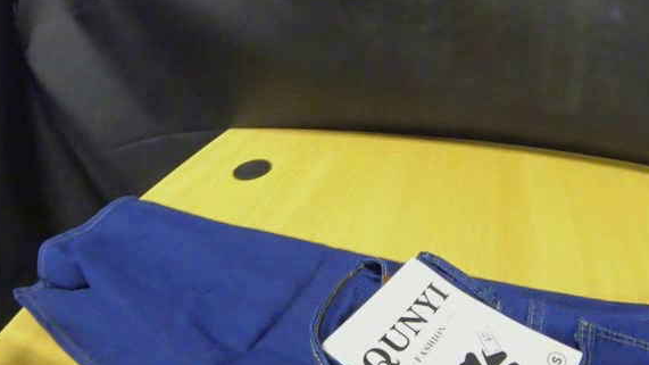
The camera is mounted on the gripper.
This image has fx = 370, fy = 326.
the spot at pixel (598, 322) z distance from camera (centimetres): 14.9
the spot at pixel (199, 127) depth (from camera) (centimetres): 47.0
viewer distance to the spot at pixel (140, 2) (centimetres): 34.2
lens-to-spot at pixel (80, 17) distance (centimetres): 34.5
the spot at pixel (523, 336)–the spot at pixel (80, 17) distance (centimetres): 57.0
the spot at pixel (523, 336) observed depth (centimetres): 15.1
